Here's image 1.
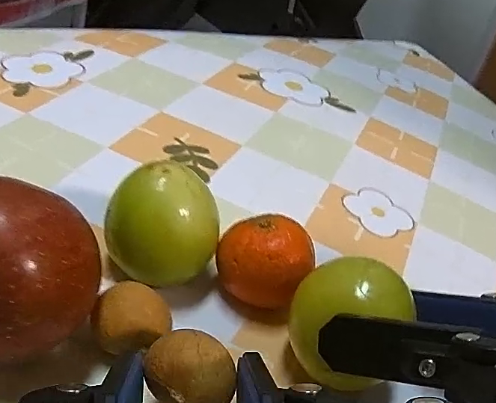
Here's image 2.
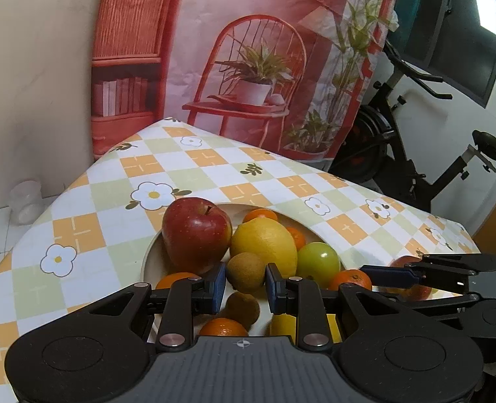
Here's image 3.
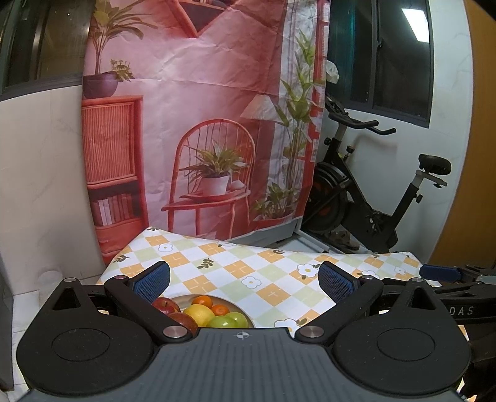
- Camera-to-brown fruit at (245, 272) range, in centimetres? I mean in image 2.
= 14.1
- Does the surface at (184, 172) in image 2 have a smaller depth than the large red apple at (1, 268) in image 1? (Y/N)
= N
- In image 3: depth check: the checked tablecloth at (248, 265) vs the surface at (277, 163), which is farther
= surface at (277, 163)
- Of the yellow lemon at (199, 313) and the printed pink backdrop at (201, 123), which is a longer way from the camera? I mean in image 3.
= printed pink backdrop
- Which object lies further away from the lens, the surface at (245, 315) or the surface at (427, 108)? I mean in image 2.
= surface at (427, 108)
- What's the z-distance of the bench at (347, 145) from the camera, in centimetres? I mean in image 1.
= 35.6
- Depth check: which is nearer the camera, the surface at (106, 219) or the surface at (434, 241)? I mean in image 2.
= surface at (106, 219)
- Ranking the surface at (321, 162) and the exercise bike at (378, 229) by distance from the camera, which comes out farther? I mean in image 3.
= surface at (321, 162)
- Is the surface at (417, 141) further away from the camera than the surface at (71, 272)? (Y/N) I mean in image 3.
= Y
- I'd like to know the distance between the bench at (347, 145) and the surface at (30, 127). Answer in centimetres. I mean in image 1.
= 19.4
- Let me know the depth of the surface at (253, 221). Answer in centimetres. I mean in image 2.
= 20.5
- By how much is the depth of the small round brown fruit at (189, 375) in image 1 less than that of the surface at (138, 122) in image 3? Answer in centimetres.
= 53.3
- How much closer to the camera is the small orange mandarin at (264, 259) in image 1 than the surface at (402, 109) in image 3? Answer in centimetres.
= 102.4
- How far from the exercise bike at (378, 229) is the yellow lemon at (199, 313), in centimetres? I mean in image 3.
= 125.0
